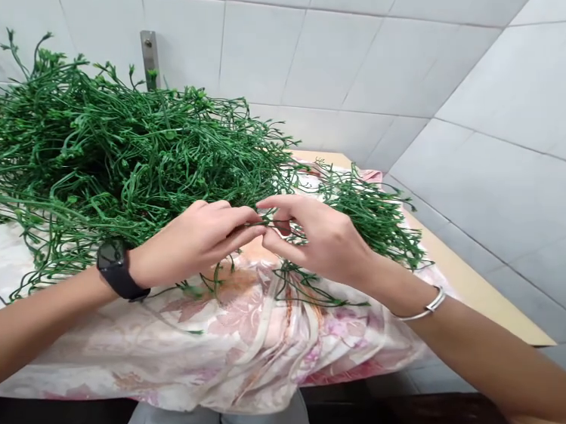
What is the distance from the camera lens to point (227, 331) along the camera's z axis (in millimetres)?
197

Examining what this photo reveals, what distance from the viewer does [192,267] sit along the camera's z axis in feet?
0.533

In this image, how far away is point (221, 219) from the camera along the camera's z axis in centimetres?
17.3

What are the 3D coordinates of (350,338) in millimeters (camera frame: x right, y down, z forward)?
(59, 153, 225)

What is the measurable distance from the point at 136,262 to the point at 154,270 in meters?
0.016

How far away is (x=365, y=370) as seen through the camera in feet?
0.915

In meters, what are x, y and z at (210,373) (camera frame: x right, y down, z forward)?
(-0.078, 0.237, 0.231)

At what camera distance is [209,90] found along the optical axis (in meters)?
0.559

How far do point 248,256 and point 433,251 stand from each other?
0.277m

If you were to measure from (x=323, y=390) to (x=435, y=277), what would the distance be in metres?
0.925

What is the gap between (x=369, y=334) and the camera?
0.774 ft

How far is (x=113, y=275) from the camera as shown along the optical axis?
138 mm

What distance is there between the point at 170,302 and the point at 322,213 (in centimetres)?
17.4

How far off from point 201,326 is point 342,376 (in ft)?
0.722

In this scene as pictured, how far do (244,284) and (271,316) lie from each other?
47mm

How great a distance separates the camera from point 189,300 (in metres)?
0.209

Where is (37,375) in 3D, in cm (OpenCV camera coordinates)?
(-34.3, 31.1, 24.0)

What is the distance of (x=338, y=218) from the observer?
7.75 inches
